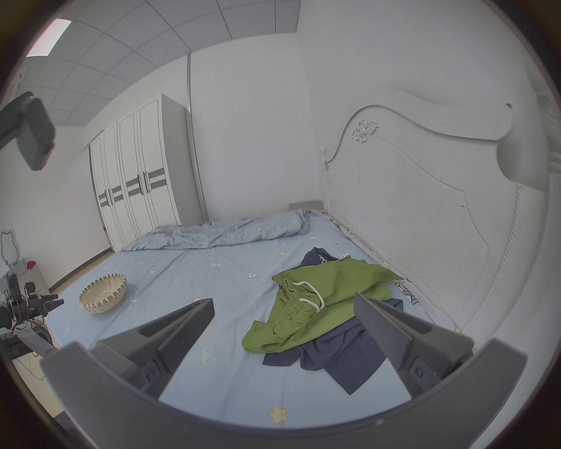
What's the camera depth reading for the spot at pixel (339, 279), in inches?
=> about 16.7 inches
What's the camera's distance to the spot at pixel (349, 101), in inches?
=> about 23.7 inches
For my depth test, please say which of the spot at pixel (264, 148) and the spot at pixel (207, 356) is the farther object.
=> the spot at pixel (264, 148)
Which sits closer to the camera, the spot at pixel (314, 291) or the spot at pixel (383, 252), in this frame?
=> the spot at pixel (314, 291)
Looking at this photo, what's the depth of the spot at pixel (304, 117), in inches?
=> about 63.0 inches
